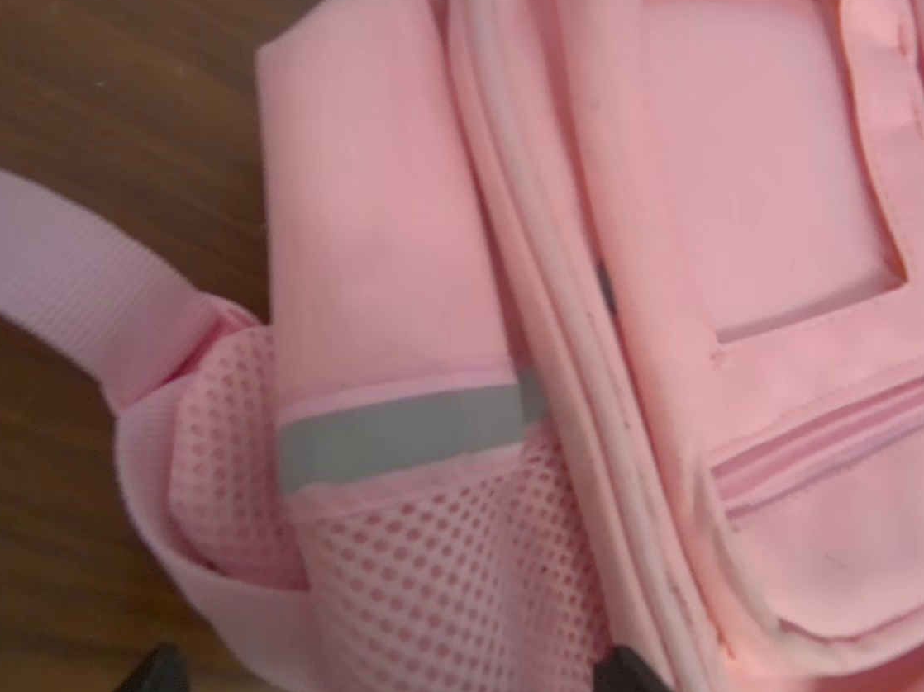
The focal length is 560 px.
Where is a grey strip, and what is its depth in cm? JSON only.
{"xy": [371, 440], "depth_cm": 9.1}
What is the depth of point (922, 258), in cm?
14.3
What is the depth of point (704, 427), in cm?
11.3
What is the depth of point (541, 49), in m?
0.12
